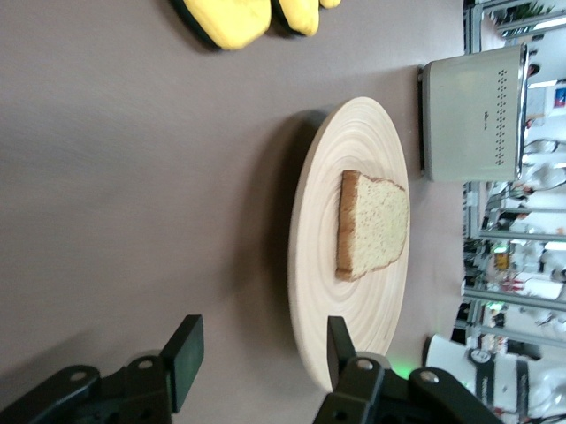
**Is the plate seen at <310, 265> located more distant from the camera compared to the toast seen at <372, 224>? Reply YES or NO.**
NO.

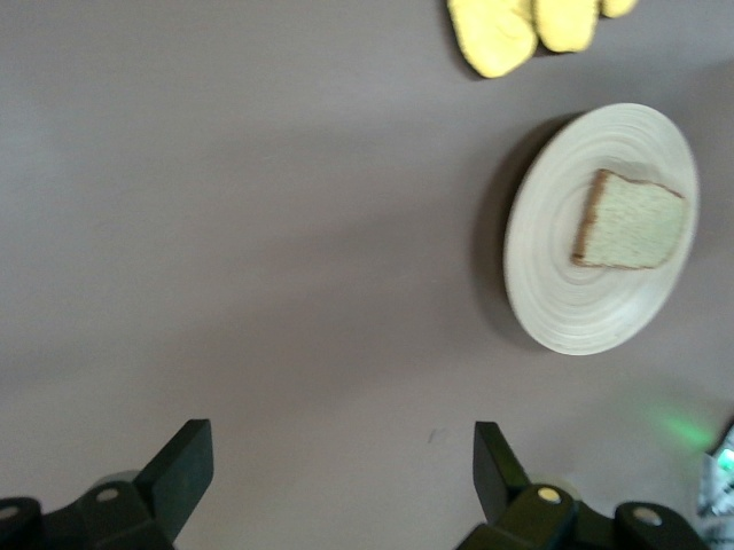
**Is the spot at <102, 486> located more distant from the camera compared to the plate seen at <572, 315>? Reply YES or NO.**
NO.

